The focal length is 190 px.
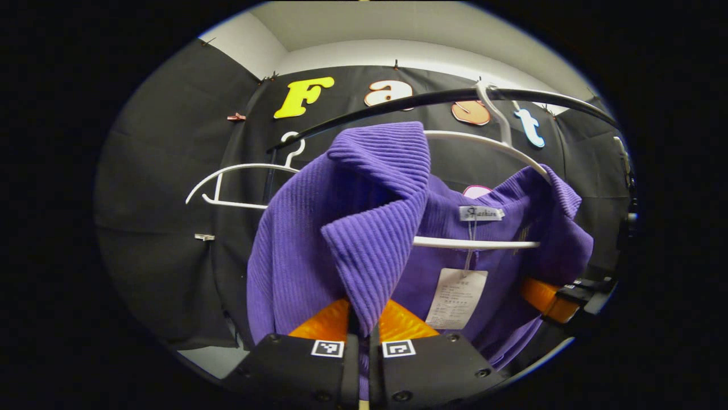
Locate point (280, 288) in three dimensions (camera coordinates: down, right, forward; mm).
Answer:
(65, -60, 108)

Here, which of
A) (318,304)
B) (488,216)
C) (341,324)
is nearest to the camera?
(341,324)

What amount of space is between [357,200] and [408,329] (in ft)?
0.308

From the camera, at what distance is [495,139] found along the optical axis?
1.920ft

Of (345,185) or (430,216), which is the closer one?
(345,185)

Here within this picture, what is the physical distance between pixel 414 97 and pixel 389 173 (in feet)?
0.505

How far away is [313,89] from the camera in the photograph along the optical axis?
0.727m

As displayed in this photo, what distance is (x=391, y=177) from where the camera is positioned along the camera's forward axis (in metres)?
0.093

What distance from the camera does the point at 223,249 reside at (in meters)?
0.673

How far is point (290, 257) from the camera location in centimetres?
11.1

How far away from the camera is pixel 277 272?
4.35 inches

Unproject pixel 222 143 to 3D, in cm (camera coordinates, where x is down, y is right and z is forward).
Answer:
(-39.1, -75.0, 69.1)

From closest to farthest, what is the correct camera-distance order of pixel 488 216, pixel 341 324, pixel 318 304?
pixel 341 324
pixel 318 304
pixel 488 216

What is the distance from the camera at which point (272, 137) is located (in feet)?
2.403

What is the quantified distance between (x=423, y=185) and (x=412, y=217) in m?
0.021

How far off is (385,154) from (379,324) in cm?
11.3

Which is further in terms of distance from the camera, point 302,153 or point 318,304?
point 302,153

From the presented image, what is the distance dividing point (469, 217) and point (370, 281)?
0.390ft

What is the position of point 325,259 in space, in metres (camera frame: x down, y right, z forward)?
(0.039, -0.026, 0.115)

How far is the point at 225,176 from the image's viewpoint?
28.76 inches

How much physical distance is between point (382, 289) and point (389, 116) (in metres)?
0.770

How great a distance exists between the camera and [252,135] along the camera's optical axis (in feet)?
2.467

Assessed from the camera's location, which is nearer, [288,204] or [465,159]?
[288,204]
